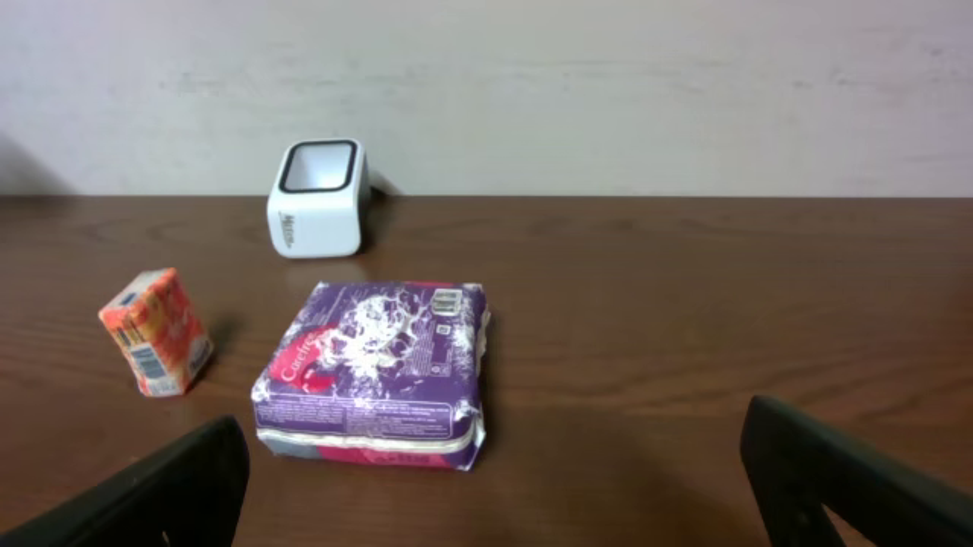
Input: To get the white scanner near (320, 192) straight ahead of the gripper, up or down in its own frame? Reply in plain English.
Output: For pointing at the white scanner near (320, 192), the required vertical shift in the end effector's frame is down.
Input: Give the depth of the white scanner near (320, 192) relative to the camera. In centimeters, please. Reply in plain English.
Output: Relative to the camera, the white scanner near (320, 192) sits at a depth of 46.5 centimeters.
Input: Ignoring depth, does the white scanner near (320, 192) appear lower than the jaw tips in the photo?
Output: No.
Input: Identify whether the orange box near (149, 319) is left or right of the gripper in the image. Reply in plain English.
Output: Relative to the end effector, the orange box near (149, 319) falls on the left.
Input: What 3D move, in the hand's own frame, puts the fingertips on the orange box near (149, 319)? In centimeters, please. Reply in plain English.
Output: The TCP reaches the orange box near (149, 319) after a tool-frame translation of 20.9 centimeters left, 8.3 centimeters down and 19.2 centimeters forward.
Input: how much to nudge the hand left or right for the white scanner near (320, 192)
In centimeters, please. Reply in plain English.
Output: The sideways correction needed to align the end effector with the white scanner near (320, 192) is 15.5 centimeters left.
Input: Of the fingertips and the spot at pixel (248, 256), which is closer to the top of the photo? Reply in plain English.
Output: The spot at pixel (248, 256) is closer to the top edge than the fingertips.
